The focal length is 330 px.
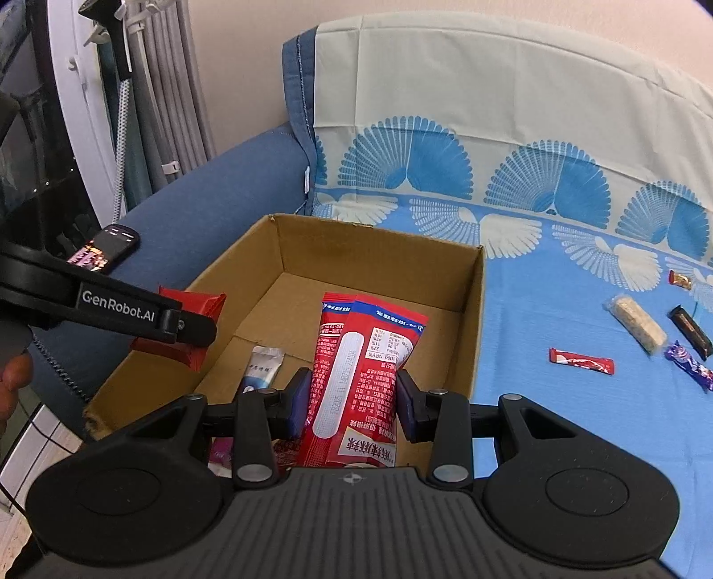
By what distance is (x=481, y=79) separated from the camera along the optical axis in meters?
0.48

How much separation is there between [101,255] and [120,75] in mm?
540

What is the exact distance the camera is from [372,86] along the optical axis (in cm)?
55.2

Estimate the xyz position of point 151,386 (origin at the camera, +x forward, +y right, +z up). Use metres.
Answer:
(0.277, -0.199, -0.087)

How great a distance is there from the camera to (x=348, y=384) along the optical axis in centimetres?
13.1

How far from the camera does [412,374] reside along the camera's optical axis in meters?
0.35

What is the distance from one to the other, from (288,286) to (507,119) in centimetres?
49.3

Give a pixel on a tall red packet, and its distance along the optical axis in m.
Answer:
(361, 379), 0.133 m

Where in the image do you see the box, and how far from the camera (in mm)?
(477, 321), 270 mm

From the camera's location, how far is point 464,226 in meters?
0.60

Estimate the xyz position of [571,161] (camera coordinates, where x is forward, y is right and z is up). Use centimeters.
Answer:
(49.8, 41.5, 26.0)

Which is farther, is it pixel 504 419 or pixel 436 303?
pixel 436 303

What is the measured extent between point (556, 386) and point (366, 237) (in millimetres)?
300

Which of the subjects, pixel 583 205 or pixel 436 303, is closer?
pixel 436 303

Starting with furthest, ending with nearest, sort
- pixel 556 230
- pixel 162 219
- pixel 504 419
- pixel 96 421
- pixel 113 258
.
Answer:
1. pixel 556 230
2. pixel 162 219
3. pixel 113 258
4. pixel 96 421
5. pixel 504 419

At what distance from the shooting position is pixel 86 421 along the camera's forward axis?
0.20 metres

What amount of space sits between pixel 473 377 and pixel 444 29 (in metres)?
0.61

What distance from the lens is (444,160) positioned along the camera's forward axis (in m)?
0.59

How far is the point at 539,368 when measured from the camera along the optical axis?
0.37m
